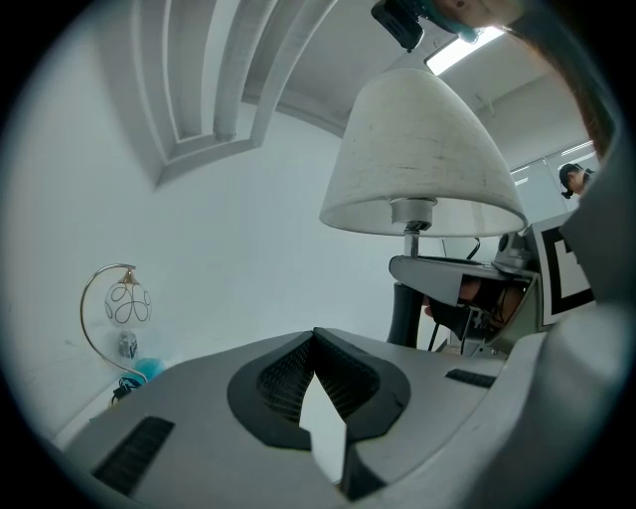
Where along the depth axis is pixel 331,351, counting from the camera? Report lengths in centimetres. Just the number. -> 8.1
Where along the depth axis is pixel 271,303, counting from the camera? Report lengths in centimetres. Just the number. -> 67.0
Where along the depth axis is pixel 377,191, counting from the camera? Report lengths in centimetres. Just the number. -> 8.7
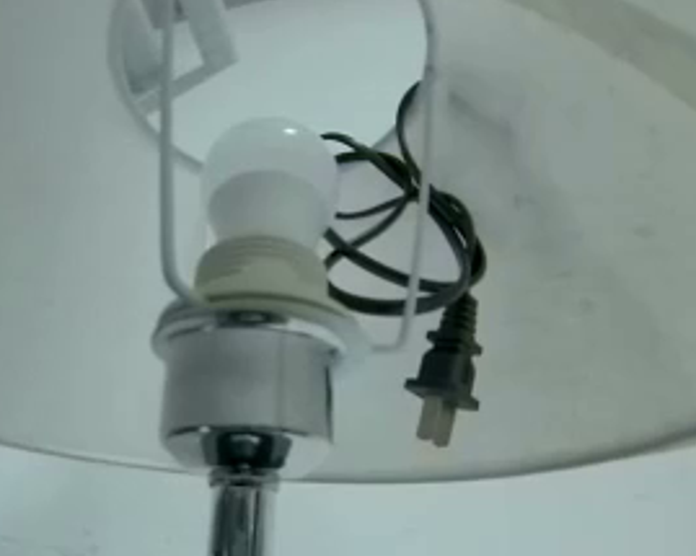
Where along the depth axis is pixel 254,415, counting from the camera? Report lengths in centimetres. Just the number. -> 9.0
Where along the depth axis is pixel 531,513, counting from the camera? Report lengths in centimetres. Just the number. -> 34.3
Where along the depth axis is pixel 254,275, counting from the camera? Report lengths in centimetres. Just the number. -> 10.5
